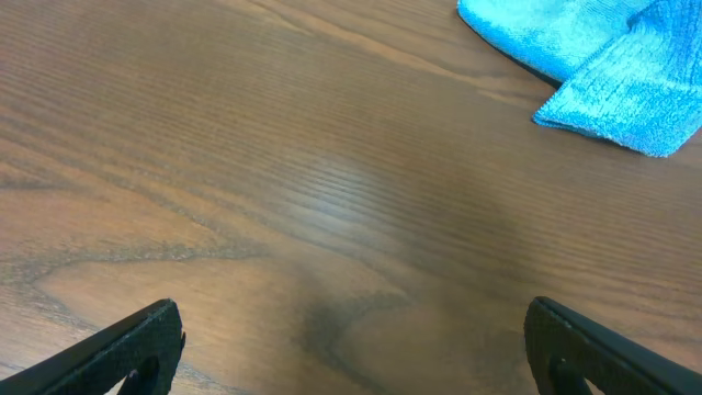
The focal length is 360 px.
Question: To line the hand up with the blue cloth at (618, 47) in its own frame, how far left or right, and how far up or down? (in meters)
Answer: It's 0.211 m right and 0.062 m up.

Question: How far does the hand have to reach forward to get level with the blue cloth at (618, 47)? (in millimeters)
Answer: Roughly 230 mm.

